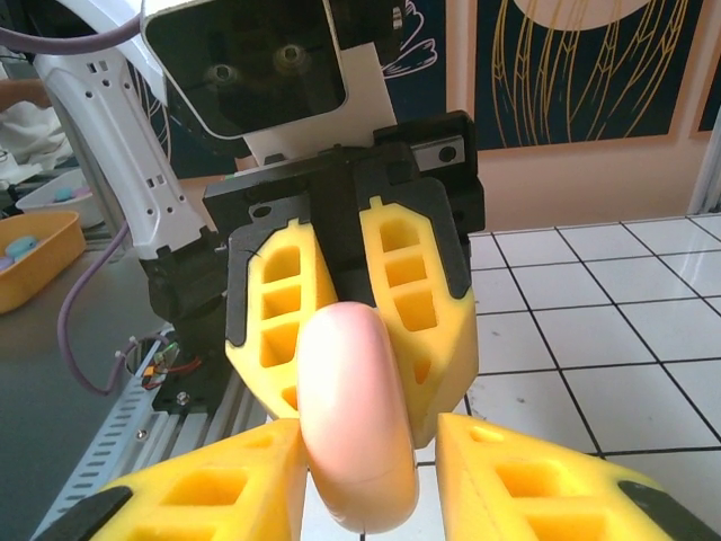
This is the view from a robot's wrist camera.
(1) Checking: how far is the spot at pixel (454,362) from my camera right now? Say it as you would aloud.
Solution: Eleven centimetres
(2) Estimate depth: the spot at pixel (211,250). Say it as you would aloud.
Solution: Forty-six centimetres
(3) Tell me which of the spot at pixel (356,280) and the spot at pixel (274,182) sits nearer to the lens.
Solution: The spot at pixel (274,182)
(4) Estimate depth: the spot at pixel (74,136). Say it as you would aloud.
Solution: Sixty-seven centimetres
